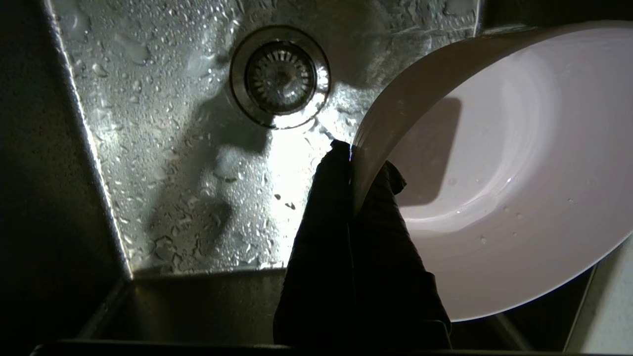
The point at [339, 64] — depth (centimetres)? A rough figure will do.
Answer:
around 38 centimetres
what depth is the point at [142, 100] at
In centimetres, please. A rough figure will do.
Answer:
around 38 centimetres
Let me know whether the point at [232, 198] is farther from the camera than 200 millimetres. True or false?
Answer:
true
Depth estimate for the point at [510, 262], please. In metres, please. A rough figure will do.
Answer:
around 0.17 metres
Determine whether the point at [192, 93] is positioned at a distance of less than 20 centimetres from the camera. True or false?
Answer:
false
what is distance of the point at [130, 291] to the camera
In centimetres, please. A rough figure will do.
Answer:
around 45 centimetres
